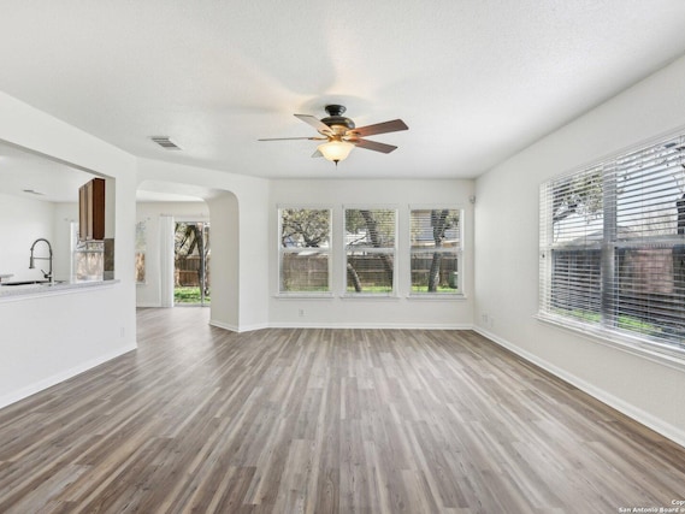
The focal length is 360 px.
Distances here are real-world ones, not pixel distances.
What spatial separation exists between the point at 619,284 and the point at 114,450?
13.1 ft

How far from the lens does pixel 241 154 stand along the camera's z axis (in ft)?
15.1

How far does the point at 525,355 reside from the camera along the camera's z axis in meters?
4.36

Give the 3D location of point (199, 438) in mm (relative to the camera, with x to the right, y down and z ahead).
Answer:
(-969, 1228, 2386)

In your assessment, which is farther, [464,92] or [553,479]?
[464,92]

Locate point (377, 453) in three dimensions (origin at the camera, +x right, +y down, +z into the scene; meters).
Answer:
(0.22, 1.23, 2.24)

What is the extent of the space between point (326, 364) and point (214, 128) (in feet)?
9.32

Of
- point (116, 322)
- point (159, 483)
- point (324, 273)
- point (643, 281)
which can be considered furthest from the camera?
point (324, 273)

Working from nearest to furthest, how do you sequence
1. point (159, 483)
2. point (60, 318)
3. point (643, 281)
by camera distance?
point (159, 483), point (643, 281), point (60, 318)

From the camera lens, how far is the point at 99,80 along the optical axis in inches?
104

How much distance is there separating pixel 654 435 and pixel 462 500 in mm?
1691

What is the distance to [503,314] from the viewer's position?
5017 mm

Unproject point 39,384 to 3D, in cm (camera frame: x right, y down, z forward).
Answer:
(-280, 118, 323)

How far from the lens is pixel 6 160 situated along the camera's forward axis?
4691 millimetres

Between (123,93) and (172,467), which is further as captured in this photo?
(123,93)

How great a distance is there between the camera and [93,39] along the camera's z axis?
84.5 inches

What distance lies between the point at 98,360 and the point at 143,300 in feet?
16.7

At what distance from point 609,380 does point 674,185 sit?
5.31ft

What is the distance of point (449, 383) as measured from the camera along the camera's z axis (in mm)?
3508

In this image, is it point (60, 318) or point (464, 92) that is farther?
point (60, 318)

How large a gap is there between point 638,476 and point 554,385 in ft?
4.78

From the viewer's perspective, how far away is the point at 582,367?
3.36 meters

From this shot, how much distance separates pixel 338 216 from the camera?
6.13m
